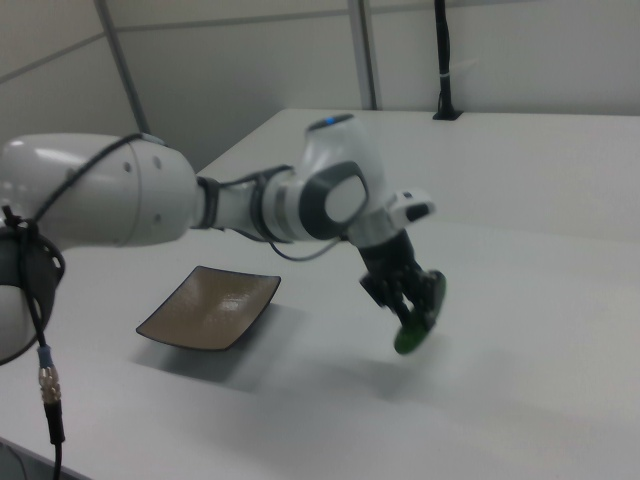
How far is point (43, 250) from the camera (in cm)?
50.3
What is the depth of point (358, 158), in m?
0.779
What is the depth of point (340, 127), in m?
0.765
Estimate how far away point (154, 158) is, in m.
0.580
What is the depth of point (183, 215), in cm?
60.2
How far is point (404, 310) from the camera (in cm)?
93.9
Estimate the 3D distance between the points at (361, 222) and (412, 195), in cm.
8.6
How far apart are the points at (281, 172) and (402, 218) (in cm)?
17.7
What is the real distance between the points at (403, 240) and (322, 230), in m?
0.158
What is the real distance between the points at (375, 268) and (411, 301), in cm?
8.0
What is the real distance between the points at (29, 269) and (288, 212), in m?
0.325
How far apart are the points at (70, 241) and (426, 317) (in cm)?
53.4
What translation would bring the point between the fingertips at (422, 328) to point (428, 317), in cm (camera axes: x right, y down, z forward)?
0.3, -2.1, -3.4
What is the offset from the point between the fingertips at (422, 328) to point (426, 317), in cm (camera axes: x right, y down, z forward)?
0.0, -2.2, -3.6
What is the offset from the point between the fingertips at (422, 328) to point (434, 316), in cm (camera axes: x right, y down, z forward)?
1.2, -2.3, -3.3
